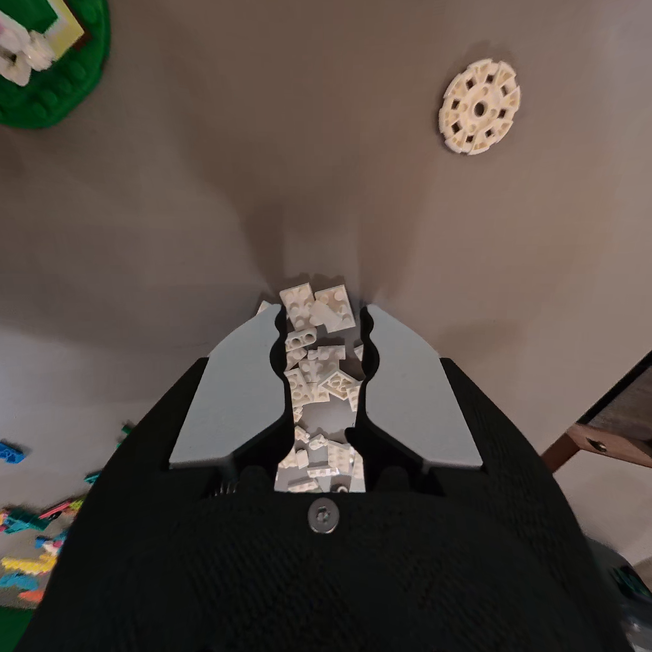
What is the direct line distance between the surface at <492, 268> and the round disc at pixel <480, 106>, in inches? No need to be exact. 3 inches
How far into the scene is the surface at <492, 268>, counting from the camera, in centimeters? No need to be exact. 13 centimeters
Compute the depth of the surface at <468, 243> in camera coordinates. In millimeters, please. 130 millimeters
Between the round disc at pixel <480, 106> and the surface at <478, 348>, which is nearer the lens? The round disc at pixel <480, 106>
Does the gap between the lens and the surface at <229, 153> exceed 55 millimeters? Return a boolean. True
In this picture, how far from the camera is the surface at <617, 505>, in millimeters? 216 millimeters
